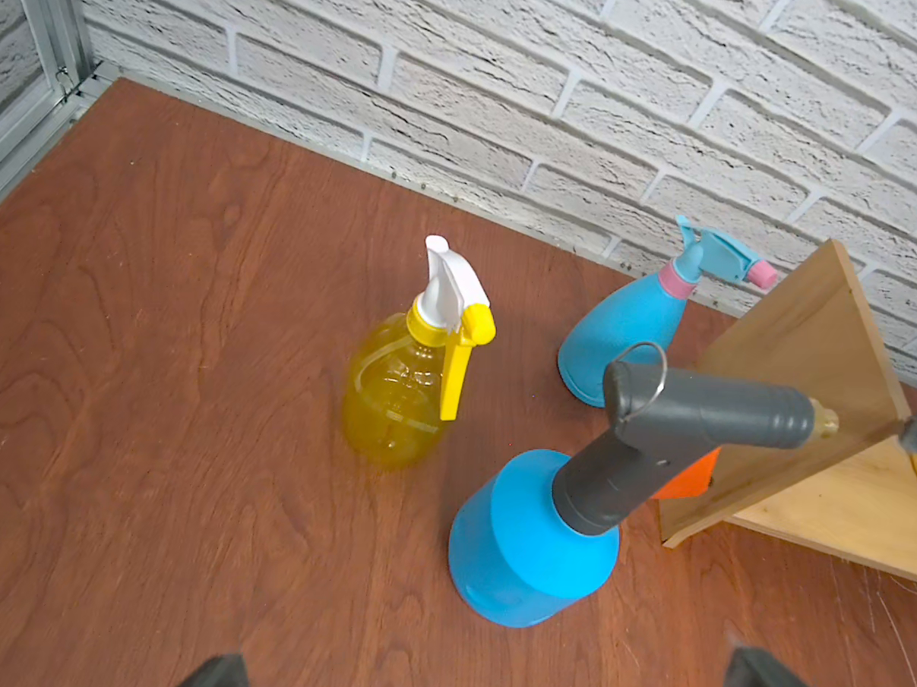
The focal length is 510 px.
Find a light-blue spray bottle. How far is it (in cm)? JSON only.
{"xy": [642, 311], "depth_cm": 43.2}
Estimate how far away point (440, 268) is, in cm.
28.9
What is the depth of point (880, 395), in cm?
30.3
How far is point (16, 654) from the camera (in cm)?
27.7
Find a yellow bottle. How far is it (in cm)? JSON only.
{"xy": [409, 364], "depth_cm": 33.3}
